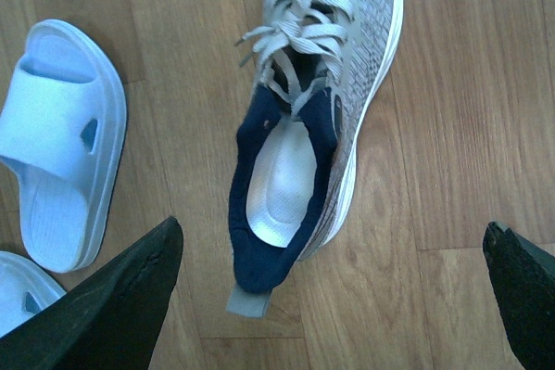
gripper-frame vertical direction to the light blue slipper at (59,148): down
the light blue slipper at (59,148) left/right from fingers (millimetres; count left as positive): 204
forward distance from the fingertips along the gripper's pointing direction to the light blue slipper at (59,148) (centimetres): 18.8
